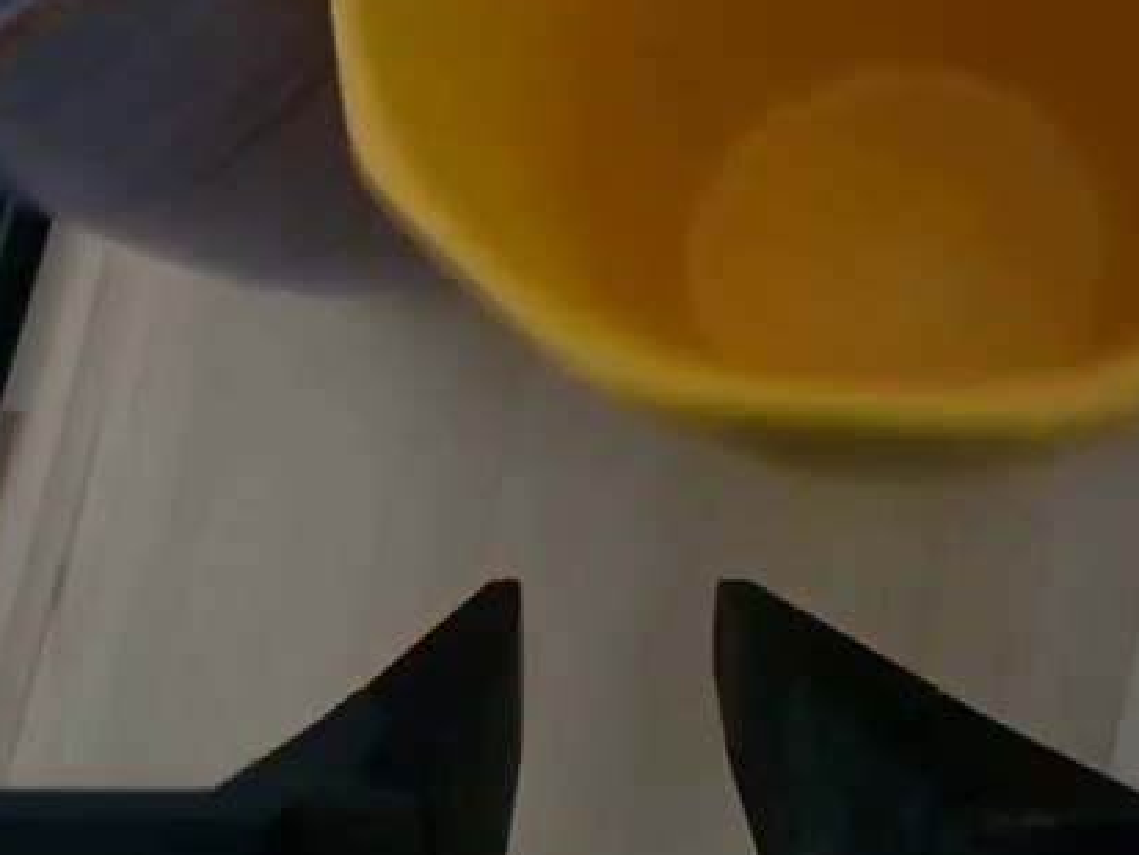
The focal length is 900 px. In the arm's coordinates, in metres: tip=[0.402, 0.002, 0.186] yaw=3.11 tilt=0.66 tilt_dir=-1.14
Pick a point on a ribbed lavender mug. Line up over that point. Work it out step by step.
Ribbed lavender mug: at (125, 89)
Where the gripper would land: (780, 661)
Gap right in the picture ≈ -0.041 m
Gap up in the picture ≈ 0.053 m
Picture right, in the arm's axes = (cos(yaw), sin(yaw)) = (cos(3.11), sin(3.11)) = (-1.000, 0.032)
Picture up, in the arm's axes = (-sin(yaw), cos(yaw)) = (-0.032, -1.000)
Move = gap right × picture right + gap up × picture up = -0.041 × (-1.000, 0.032) + 0.053 × (-0.032, -1.000) = (0.039, -0.054) m
Target = tip + move = (0.402, 0.002) + (0.039, -0.054) = (0.441, -0.052) m
Distance to move = √(0.039² + (-0.054)²) = 0.067 m
Lined up already (within 0.02 m)? 0.067 ≥ 0.02, so no
